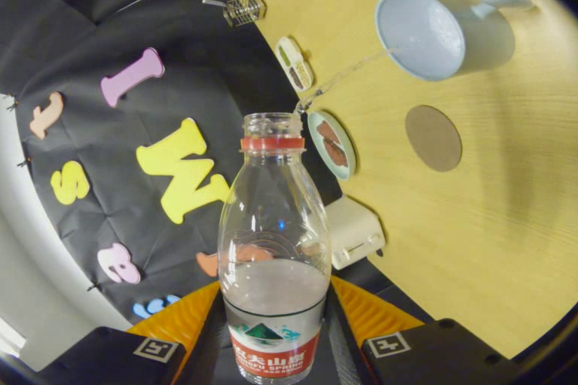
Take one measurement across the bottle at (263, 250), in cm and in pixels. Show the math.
Real size ≈ 5.2 cm
Edge pixels: (218, 250), (330, 250)
Apparent size = 330 - 218 = 112 px
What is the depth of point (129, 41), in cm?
73.7
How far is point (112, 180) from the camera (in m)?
0.882
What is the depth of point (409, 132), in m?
0.309
